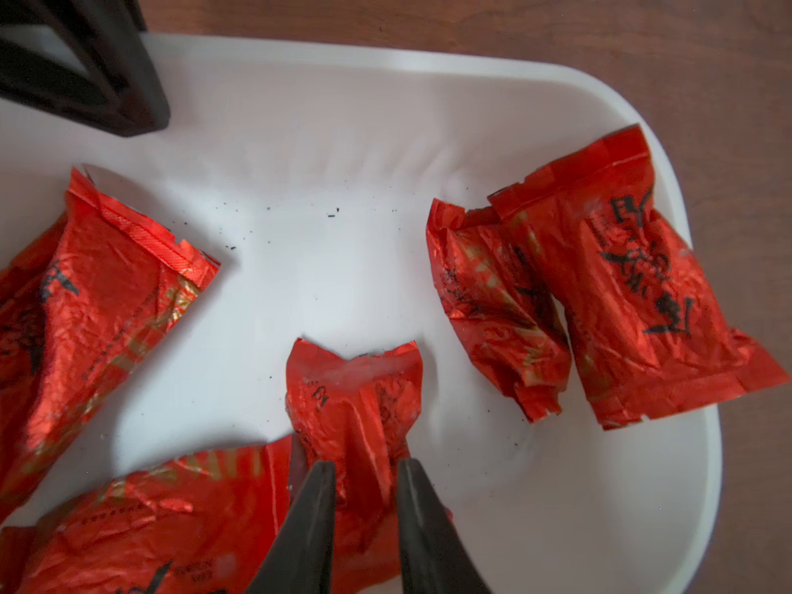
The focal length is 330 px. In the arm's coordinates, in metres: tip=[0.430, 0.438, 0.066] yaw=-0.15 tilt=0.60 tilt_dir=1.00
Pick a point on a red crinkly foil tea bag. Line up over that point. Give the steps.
Red crinkly foil tea bag: at (356, 402)
Where the gripper would land: (373, 483)
Offset right in the image ≈ -0.004 m
Offset up in the image ≈ 0.021 m
Image right, in the arm's axes = (cos(yaw), sin(yaw)) = (cos(-0.15), sin(-0.15)) = (0.989, -0.149)
Image up, in the arm's axes = (-sin(yaw), cos(yaw)) = (0.149, 0.989)
Move = offset right × image right + offset up × image up = -0.004 × (0.989, -0.149) + 0.021 × (0.149, 0.989) = (-0.001, 0.021) m
New position = tip + move = (0.430, 0.438) + (-0.001, 0.021) = (0.429, 0.459) m
Distance to move = √((-0.001)² + 0.021²) = 0.021 m
Lined up before the move (within 0.02 m)? 0.021 ≥ 0.02, so no
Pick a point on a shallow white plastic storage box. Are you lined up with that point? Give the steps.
Shallow white plastic storage box: at (321, 155)
Where the gripper would land: (373, 483)
Offset right in the image ≈ -0.013 m
Offset up in the image ≈ 0.101 m
Image right, in the arm's axes = (cos(yaw), sin(yaw)) = (cos(-0.15), sin(-0.15)) = (0.989, -0.149)
Image up, in the arm's axes = (-sin(yaw), cos(yaw)) = (0.149, 0.989)
Move = offset right × image right + offset up × image up = -0.013 × (0.989, -0.149) + 0.101 × (0.149, 0.989) = (0.002, 0.102) m
New position = tip + move = (0.430, 0.438) + (0.002, 0.102) = (0.432, 0.540) m
Distance to move = √(0.002² + 0.102²) = 0.102 m
Lined up (within 0.02 m)? 0.102 ≥ 0.02, so no
